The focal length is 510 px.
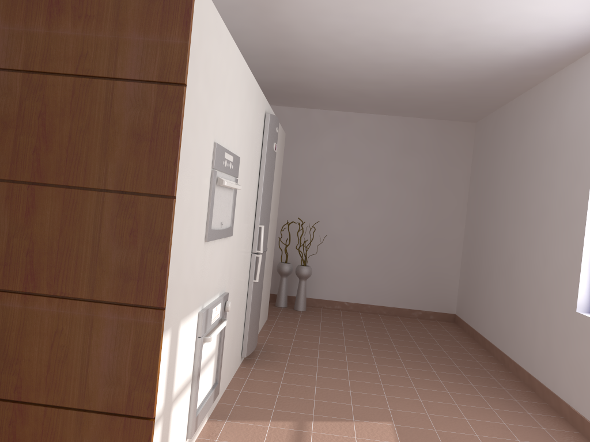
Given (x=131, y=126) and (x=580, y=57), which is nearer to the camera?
(x=131, y=126)

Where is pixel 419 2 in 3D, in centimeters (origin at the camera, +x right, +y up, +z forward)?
(74, 130, 302)

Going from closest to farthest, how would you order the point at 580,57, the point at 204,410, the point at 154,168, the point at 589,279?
the point at 154,168
the point at 204,410
the point at 589,279
the point at 580,57

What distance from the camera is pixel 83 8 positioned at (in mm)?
1825

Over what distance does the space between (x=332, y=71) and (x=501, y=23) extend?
176 cm

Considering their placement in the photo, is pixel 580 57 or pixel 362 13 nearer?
pixel 362 13

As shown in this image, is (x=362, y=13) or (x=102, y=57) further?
(x=362, y=13)

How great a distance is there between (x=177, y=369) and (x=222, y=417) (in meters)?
0.93

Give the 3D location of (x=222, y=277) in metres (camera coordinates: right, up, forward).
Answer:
(-0.40, -0.31, 2.83)

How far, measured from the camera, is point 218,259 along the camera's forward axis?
2.67m

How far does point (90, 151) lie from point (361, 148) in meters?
4.92

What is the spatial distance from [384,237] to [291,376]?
3.13 meters

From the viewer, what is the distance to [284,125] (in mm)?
6507

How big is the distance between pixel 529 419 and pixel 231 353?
1.98 metres

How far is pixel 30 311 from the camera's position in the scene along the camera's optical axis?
73.0 inches

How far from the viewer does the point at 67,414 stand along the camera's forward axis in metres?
1.85

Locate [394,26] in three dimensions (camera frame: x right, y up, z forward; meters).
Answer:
(0.67, 1.31, 3.44)

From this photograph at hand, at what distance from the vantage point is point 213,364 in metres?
2.76

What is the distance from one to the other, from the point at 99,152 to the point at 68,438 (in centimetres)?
104

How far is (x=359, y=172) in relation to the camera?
6.45 m

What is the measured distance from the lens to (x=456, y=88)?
4.84m

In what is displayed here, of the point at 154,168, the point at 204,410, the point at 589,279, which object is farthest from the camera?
the point at 589,279

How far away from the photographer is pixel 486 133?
5850 mm
